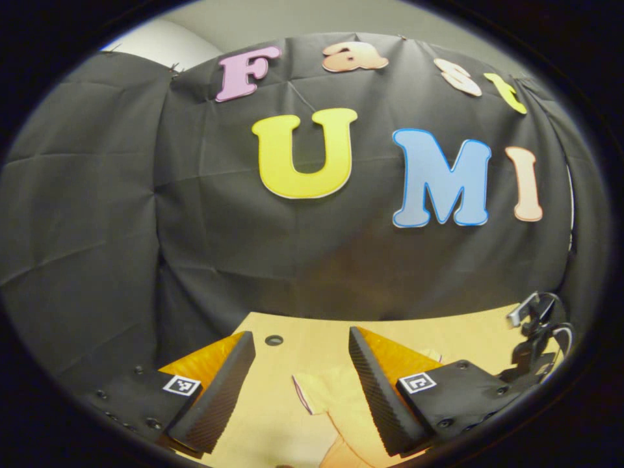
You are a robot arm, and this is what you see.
What's the 3D distance the surface at 476,216 to the surface at 172,238, in m?

1.209

Straight-line distance, the surface at 298,97 to the surface at 428,223, in m?

0.700

Check which of the surface at 407,361 and the surface at 172,238 is farther from the camera.

surface at 172,238

The surface at 350,293 is how far from the camera, in m?

0.668

which one closer to camera, the surface at 218,267 or the surface at 428,223?

surface at 428,223

depth of the surface at 476,216
Measure in m.

0.560

please estimate depth for the surface at 298,97
Measure in m.

0.633

